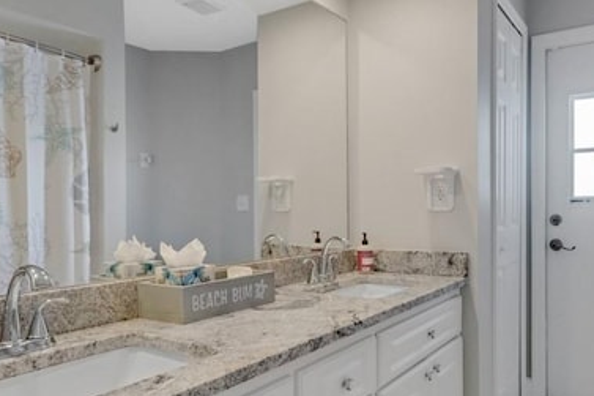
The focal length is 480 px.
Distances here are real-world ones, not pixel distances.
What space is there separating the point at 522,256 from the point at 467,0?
4.54 ft

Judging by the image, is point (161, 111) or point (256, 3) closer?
point (161, 111)

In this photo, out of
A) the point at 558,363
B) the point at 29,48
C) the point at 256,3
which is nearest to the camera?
the point at 29,48

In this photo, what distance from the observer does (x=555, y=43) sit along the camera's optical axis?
2.55 m

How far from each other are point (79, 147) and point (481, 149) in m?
1.47

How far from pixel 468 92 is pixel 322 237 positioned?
90cm

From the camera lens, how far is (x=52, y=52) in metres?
1.29

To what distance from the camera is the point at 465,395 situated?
1.91 meters

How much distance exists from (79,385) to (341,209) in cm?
142

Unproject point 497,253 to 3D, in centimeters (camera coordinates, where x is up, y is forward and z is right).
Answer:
(-26, 214, 94)

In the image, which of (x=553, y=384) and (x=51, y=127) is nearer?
(x=51, y=127)

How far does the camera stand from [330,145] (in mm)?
2255

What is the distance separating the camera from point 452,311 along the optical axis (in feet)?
5.99

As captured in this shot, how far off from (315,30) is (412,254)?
1.08m

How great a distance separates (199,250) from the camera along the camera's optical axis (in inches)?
57.9

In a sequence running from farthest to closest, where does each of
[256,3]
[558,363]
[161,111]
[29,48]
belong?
[558,363]
[256,3]
[161,111]
[29,48]

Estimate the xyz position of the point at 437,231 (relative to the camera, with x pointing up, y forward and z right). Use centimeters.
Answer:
(-15, 203, 62)

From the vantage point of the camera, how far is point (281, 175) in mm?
2053

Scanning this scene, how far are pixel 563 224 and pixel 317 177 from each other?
145cm

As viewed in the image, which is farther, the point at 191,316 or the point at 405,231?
the point at 405,231

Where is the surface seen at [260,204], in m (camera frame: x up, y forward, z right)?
(-0.03, 1.92, -0.13)

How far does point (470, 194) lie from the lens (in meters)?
1.94

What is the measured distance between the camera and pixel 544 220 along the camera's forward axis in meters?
2.55
